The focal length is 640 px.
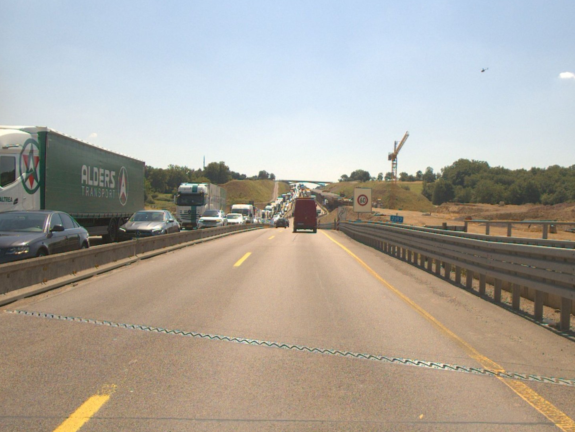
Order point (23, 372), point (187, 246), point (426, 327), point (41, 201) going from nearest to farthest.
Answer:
point (23, 372), point (426, 327), point (41, 201), point (187, 246)

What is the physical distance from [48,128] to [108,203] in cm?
699

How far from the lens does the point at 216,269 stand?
1662cm

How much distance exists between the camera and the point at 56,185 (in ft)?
72.2

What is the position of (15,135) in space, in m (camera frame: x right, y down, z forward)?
(-8.04, -2.27, 19.23)

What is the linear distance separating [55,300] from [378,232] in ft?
60.0

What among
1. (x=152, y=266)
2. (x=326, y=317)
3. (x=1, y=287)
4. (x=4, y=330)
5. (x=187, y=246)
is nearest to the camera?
(x=4, y=330)

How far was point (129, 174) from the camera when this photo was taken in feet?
103

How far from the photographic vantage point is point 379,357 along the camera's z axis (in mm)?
6785

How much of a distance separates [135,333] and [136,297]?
3389 millimetres

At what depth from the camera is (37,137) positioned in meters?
20.5

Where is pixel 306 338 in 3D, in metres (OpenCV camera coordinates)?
(0.23, 1.41, 7.77)

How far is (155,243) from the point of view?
813 inches

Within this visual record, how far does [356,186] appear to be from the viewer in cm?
4297

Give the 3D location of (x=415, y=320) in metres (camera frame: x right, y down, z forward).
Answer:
(1.86, 1.44, 9.31)

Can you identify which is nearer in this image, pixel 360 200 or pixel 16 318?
pixel 16 318

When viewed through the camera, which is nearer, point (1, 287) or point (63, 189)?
point (1, 287)

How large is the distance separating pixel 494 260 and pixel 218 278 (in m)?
6.13

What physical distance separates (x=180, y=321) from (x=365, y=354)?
295 cm

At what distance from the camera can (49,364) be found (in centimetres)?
632

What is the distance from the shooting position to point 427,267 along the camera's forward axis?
18561 mm

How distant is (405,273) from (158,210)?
45.9 feet

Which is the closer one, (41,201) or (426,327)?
(426,327)
